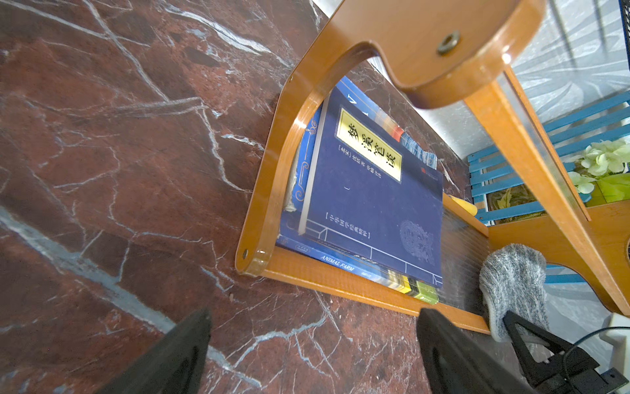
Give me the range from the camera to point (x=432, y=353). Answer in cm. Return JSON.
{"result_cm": 8.4}
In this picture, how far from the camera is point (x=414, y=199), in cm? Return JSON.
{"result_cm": 24.1}
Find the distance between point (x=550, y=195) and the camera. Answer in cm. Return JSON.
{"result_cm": 11.2}
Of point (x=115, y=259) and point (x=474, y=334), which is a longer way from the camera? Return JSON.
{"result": "point (x=474, y=334)"}
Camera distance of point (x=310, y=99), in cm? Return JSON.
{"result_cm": 15.1}
